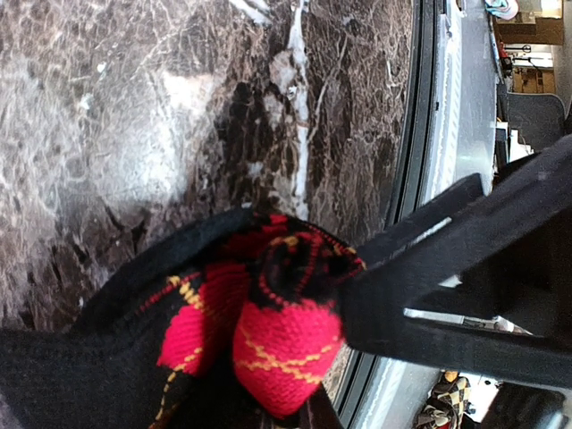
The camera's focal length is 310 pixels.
Input: Please compute the straight-line distance between the surface at <206, 90> and the black argyle sock located at <278, 339>. [inches]
Output: My estimate is 2.5 in.
Input: Tell me the distance from the viewpoint to the surface at <239, 189>. [inches]
Output: Approximately 3.5 in.
Input: What's the camera depth reading for the black argyle sock located at <278, 339>, in inches?
Output: Close to 2.2 in.
Input: The surface at <304, 270> is how far from the camera, in inches?
Output: 2.5 in or so.
Input: The surface at <384, 382> nearer to the lens than the surface at <206, 90>? (yes/no)
Output: no
